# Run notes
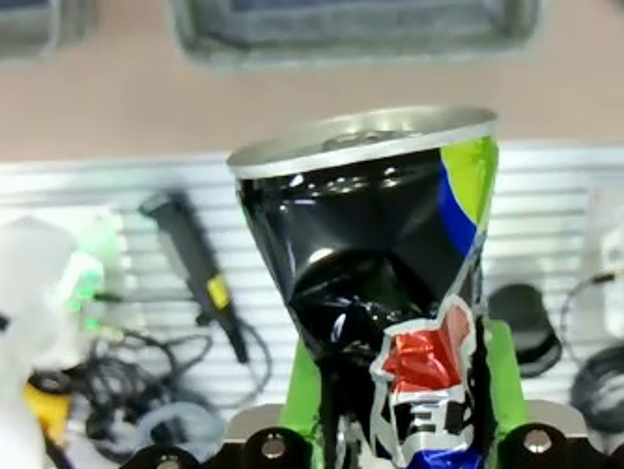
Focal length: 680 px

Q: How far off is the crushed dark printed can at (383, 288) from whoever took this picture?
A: Roughly 0.114 m
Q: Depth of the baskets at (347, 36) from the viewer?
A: Roughly 0.559 m
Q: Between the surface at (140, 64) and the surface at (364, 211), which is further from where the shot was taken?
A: The surface at (140, 64)
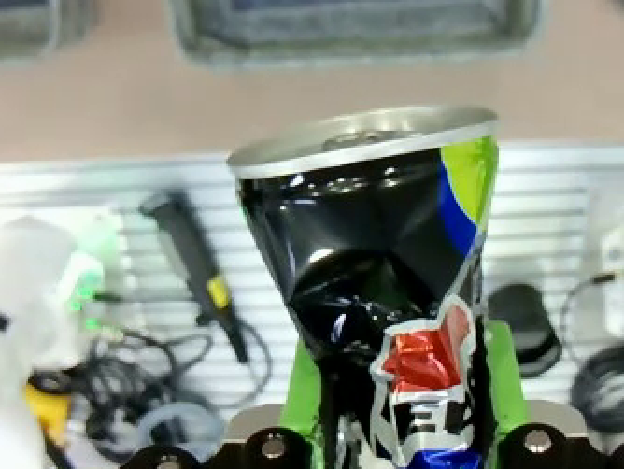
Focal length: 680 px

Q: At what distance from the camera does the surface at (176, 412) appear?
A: Roughly 0.957 m
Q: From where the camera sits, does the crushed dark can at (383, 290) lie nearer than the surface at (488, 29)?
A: Yes
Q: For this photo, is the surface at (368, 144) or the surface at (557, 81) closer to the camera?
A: The surface at (368, 144)
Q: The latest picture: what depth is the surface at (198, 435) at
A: Roughly 1.002 m
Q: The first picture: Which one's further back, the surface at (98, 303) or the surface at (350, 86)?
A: The surface at (98, 303)
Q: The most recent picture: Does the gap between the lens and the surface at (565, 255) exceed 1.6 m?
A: No
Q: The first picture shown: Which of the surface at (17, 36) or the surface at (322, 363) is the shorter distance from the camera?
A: The surface at (322, 363)
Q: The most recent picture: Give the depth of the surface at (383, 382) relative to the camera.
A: Roughly 0.117 m
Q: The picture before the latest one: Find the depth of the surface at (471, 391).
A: Roughly 0.121 m
